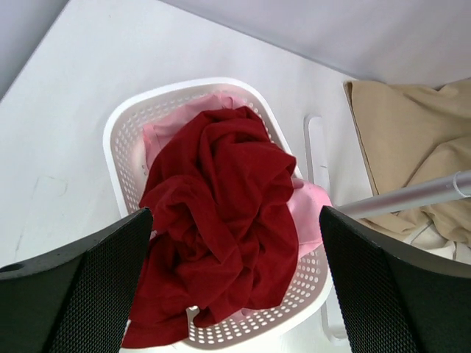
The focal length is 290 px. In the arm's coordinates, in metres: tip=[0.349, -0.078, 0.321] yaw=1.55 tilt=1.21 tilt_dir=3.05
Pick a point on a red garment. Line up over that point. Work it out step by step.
Red garment: pixel (221, 213)
Spot straight below the gripper: (210, 242)
Offset right in the picture ≈ 0.017 m
Offset up in the picture ≈ 0.038 m
Picture right, in the arm's axes = (cos(yaw), sin(yaw)) = (cos(1.55), sin(1.55)) = (0.021, 1.000)
Picture up, in the arm's axes = (-sin(yaw), cos(yaw)) = (-1.000, 0.021)
Move = offset right × picture right + offset up × picture up = 0.017 × (0.021, 1.000) + 0.038 × (-1.000, 0.021) = (-0.038, 0.018) m
Goal = tip + move = (0.349, -0.078) + (-0.038, 0.018) = (0.311, -0.060) m
Length of the move = √((-0.038)² + 0.018²) = 0.042 m
Already lined up (within 0.02 m)? 0.042 ≥ 0.02, so no
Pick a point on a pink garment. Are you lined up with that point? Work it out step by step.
Pink garment: pixel (173, 125)
Spot straight below the gripper: (210, 242)
Offset right in the picture ≈ -0.052 m
Offset up in the picture ≈ 0.191 m
Picture right, in the arm's axes = (cos(yaw), sin(yaw)) = (cos(1.55), sin(1.55)) = (0.021, 1.000)
Picture up, in the arm's axes = (-sin(yaw), cos(yaw)) = (-1.000, 0.021)
Move = offset right × picture right + offset up × picture up = -0.052 × (0.021, 1.000) + 0.191 × (-1.000, 0.021) = (-0.192, -0.048) m
Goal = tip + move = (0.349, -0.078) + (-0.192, -0.048) = (0.157, -0.126) m
Length of the move = √((-0.192)² + (-0.048)²) = 0.198 m
Lined up (within 0.02 m)? 0.198 ≥ 0.02, so no
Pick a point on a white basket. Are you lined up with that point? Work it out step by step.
White basket: pixel (121, 125)
Spot straight below the gripper: (210, 242)
Offset right in the picture ≈ -0.118 m
Offset up in the picture ≈ 0.164 m
Picture right, in the arm's axes = (cos(yaw), sin(yaw)) = (cos(1.55), sin(1.55)) = (0.021, 1.000)
Picture up, in the arm's axes = (-sin(yaw), cos(yaw)) = (-1.000, 0.021)
Move = offset right × picture right + offset up × picture up = -0.118 × (0.021, 1.000) + 0.164 × (-1.000, 0.021) = (-0.166, -0.115) m
Goal = tip + move = (0.349, -0.078) + (-0.166, -0.115) = (0.183, -0.193) m
Length of the move = √((-0.166)² + (-0.115)²) = 0.202 m
Lined up (within 0.02 m)? 0.202 ≥ 0.02, so no
